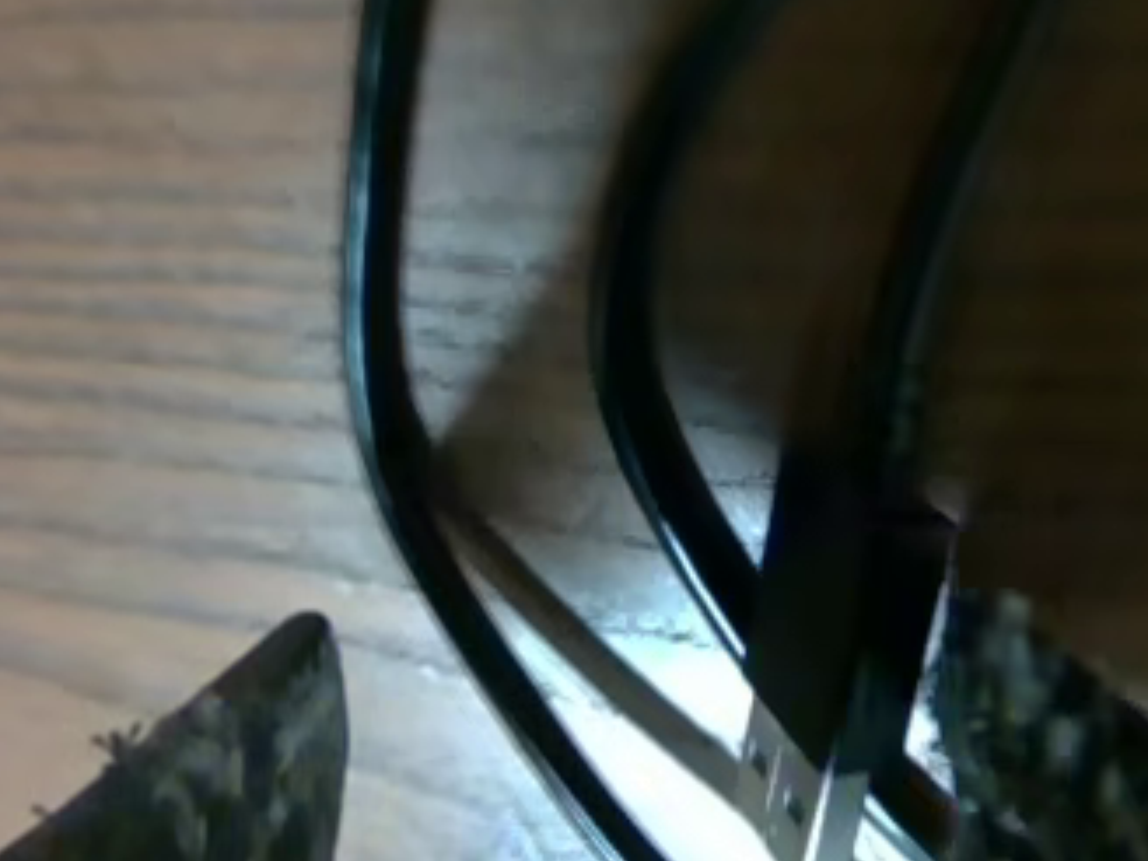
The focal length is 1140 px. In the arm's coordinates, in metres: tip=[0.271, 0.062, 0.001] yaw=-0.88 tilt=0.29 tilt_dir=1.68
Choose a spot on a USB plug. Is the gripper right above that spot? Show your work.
USB plug: pixel (827, 691)
Going straight down, the gripper lands at: (639, 662)
Gap right in the picture ~ 0.017 m
Gap up in the picture ~ 0.007 m (as if seen from straight overhead; perspective puts the point's pixel below the landing spot)
Picture right, in the arm's axes = (cos(yaw), sin(yaw)) = (cos(-0.88), sin(-0.88)) = (0.637, -0.771)
Picture up, in the arm's axes = (-sin(yaw), cos(yaw)) = (0.771, 0.637)
Move = gap right * picture right + gap up * picture up = 0.017 * (0.637, -0.771) + 0.007 * (0.771, 0.637) = (0.016, -0.009) m
Goal = tip + move = (0.271, 0.062) + (0.016, -0.009) = (0.287, 0.053) m
Distance to move = sqrt(0.016**2 + (-0.009)**2) = 0.018 m
Lined up (within 0.02 m)? 0.018 < 0.02, so yes
